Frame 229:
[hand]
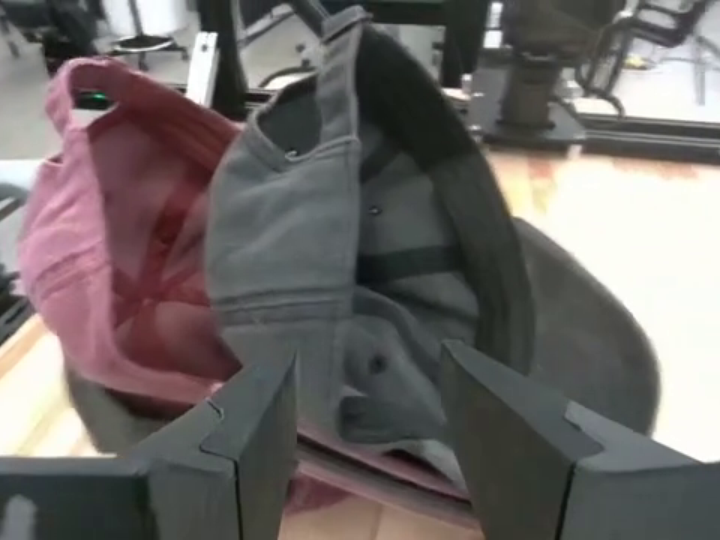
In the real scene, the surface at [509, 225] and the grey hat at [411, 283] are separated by 6.2 cm, point to point.
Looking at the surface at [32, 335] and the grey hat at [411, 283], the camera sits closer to the grey hat at [411, 283].
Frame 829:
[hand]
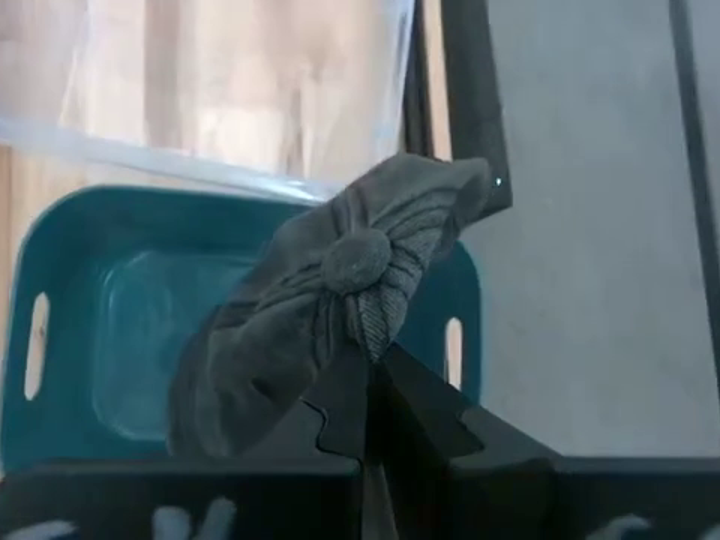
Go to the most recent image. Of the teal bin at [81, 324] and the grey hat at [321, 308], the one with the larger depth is the teal bin.
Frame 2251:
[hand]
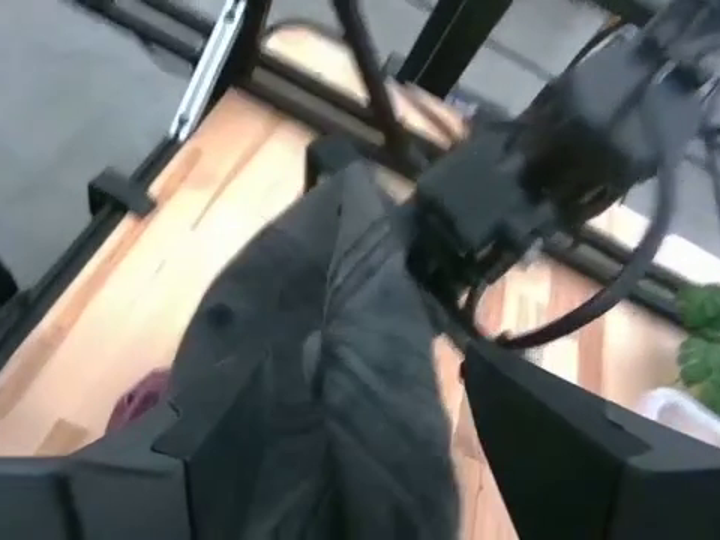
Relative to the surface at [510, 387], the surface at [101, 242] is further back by 32.4 cm.
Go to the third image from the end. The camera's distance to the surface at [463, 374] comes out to 9.0 cm.
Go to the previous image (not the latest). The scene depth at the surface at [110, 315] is 35.8 cm.
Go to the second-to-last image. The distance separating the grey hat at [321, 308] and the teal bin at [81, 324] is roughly 30.6 cm.
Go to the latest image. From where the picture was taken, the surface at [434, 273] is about 25.8 cm away.
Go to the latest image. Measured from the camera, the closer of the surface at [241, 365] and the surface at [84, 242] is the surface at [241, 365].
